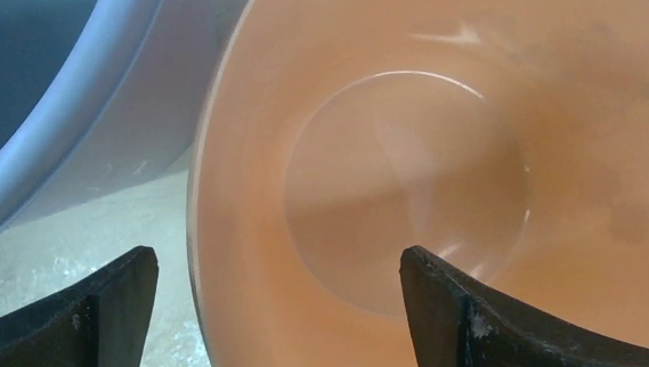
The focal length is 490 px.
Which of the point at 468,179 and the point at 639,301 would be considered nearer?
the point at 639,301

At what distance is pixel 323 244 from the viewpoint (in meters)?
0.366

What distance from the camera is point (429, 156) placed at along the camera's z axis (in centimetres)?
37.5

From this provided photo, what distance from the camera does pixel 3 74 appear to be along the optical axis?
1.105 ft

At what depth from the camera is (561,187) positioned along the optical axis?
0.352 meters

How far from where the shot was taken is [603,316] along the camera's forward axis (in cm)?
29.5

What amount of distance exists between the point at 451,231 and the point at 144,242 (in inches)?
9.00

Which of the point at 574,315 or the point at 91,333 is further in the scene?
the point at 574,315

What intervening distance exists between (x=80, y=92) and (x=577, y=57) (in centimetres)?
27.8

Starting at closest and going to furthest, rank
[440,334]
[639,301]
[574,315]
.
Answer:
[440,334] < [639,301] < [574,315]

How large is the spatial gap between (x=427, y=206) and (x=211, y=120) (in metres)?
0.279

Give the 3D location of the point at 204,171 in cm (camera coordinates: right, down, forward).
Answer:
(-3.0, -0.3, 11.9)

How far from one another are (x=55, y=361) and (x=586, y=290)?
0.314 metres

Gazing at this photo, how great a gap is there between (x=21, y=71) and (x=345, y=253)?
0.888 ft

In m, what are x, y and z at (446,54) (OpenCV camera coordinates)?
(0.082, -0.088, 0.348)

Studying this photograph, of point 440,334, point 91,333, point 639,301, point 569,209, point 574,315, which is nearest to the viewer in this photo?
point 91,333

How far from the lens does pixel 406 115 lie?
0.372 m

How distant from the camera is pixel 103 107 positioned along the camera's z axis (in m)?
0.097

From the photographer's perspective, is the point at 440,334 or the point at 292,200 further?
the point at 292,200

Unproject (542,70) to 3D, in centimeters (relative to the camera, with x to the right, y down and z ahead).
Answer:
(13.4, -7.0, 31.9)

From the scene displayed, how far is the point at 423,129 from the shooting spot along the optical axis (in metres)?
0.374

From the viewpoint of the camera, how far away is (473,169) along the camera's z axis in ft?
1.242

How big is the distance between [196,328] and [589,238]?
10.81 inches
